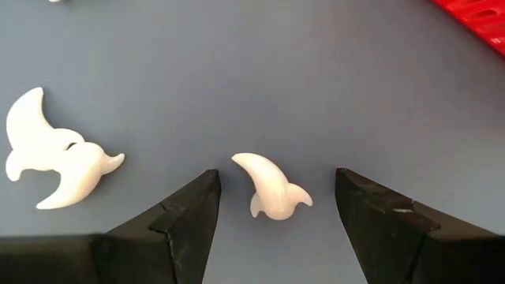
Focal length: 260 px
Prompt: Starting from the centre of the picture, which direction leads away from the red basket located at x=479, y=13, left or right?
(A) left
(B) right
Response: A

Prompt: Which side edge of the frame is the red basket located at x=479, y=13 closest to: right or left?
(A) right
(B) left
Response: A

